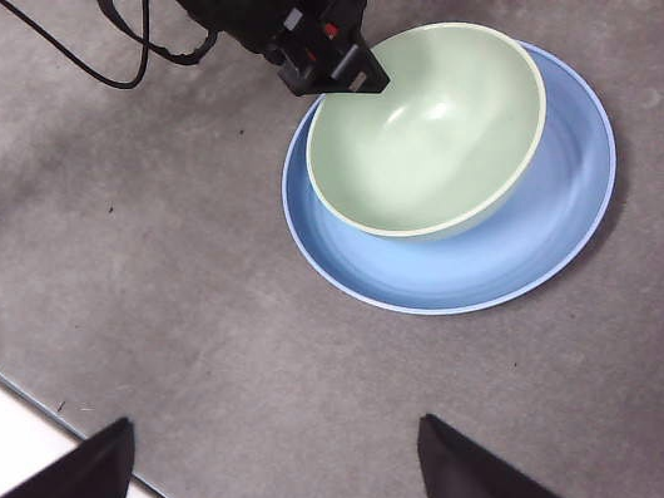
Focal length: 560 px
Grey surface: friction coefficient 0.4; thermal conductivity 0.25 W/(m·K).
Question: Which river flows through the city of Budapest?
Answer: The Danube flows through Budapest.

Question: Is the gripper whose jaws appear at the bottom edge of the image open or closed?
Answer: It is open.

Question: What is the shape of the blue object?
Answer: The blue object is round.

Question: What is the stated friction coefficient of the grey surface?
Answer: 0.4

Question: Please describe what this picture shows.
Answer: The picture shows a pale green bowl tilted on a blue plate on a grey surface, with a black robotic device touching the bowl's rim.

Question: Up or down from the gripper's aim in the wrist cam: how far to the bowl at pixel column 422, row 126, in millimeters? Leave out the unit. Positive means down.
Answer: -43

